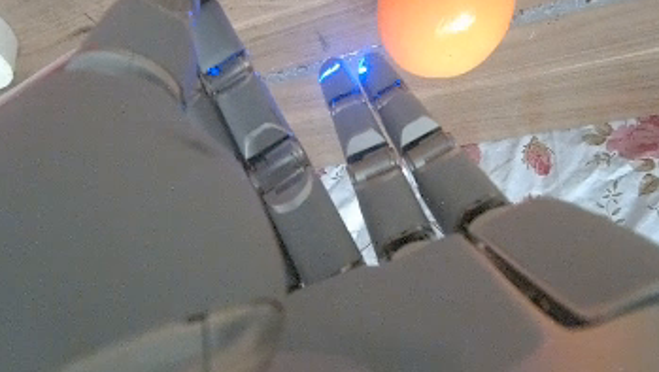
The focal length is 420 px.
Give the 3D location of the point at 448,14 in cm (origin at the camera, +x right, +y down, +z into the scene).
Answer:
(6.1, -8.1, 21.3)

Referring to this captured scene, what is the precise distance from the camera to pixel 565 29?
12.91 inches

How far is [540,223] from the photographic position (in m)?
0.08

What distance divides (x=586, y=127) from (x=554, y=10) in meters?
0.27

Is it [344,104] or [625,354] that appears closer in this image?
[625,354]

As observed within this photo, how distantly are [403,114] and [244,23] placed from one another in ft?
0.68

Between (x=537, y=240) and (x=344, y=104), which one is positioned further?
(x=344, y=104)

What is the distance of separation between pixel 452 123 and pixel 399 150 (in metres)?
0.39

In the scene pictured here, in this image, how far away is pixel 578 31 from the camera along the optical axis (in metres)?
0.33

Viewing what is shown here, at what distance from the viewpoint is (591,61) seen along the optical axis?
0.38 meters

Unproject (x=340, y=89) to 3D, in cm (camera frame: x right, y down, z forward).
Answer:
(0.5, -3.5, 16.3)

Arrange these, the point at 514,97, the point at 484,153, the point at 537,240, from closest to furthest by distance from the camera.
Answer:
1. the point at 537,240
2. the point at 514,97
3. the point at 484,153

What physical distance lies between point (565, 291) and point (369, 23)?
0.28 metres

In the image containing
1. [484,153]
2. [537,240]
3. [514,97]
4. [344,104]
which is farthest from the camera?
[484,153]

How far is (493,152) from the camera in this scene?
21.84 inches

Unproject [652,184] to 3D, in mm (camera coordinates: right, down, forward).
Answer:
(359, -3, 469)

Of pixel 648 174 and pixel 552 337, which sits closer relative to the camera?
pixel 552 337

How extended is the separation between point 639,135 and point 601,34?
0.22 metres

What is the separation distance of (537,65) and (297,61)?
217 millimetres

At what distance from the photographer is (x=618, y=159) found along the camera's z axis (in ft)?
1.61

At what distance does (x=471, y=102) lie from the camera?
0.45 m

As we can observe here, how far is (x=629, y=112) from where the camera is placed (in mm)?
485

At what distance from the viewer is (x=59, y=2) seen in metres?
0.28
